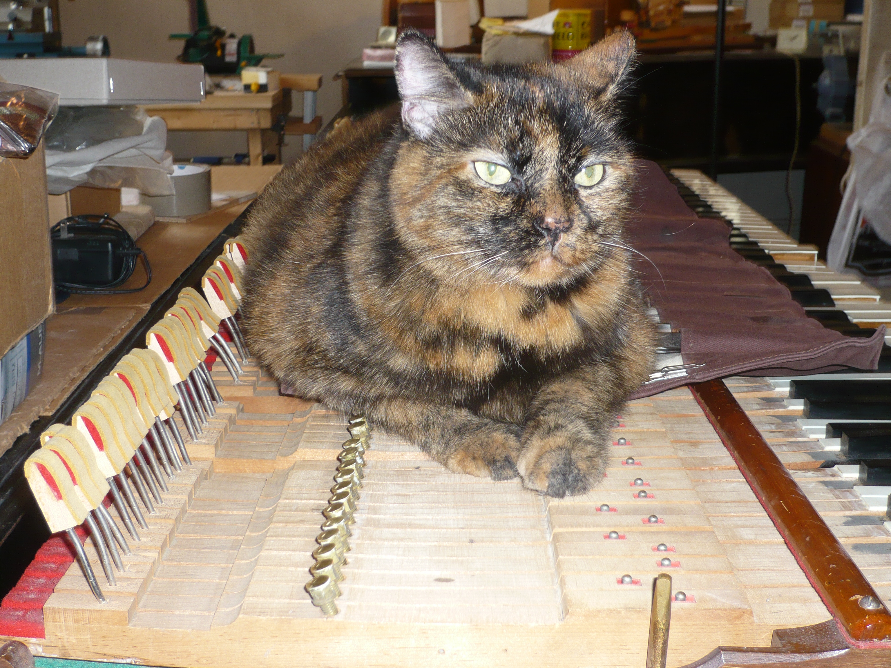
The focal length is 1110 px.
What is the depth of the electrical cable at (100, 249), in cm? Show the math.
Edges: (52, 258), (148, 259)
Physical size: about 8.8 cm
Size in the image = sqrt((148 - 52)^2 + (259 - 258)^2) = 96 px
Distance = focal length * physical size / size in the image = 1110 * 8.8 / 96 = 101.8 cm
